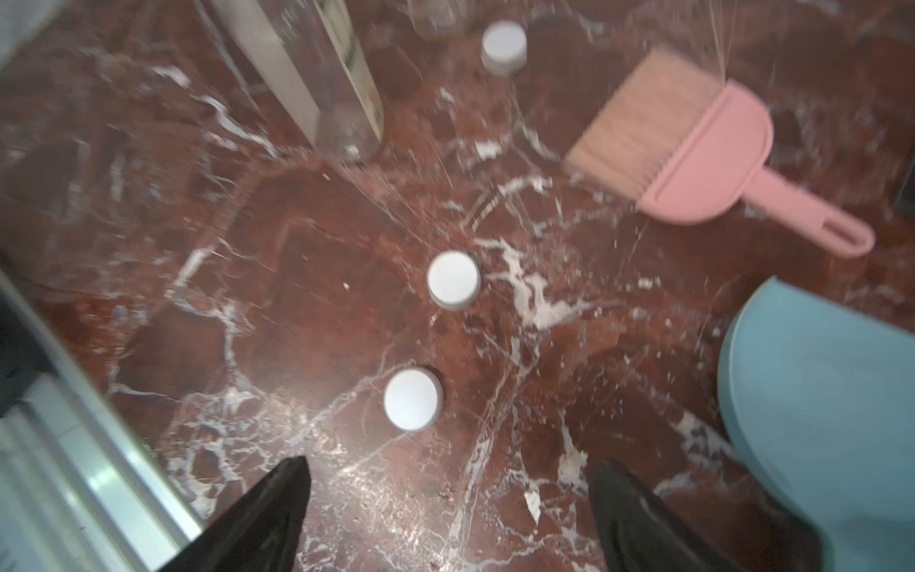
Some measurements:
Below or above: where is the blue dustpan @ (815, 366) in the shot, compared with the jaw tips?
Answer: above
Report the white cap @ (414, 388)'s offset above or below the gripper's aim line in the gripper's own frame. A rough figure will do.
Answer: 3 in down
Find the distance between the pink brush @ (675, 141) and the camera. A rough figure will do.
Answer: approx. 10 in
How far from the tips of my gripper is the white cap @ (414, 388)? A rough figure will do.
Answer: approx. 5 in
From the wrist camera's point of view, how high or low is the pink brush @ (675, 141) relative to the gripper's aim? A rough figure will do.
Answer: 3 in up
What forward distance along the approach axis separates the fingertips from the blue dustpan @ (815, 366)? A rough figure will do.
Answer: approx. 4 in
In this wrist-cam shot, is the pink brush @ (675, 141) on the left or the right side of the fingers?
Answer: right
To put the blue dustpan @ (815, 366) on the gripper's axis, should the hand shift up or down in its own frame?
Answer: down
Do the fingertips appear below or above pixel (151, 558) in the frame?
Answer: above
